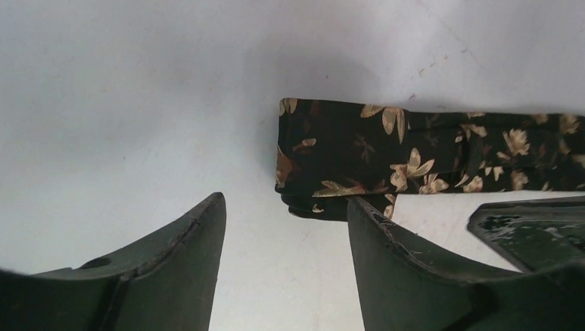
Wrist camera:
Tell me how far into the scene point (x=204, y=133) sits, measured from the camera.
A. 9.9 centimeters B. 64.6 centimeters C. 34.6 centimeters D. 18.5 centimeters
D
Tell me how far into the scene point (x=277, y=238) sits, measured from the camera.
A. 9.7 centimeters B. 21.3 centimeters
B
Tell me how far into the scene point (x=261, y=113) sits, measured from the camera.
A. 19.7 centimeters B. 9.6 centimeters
A
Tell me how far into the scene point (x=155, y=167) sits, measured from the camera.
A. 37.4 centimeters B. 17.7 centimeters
B
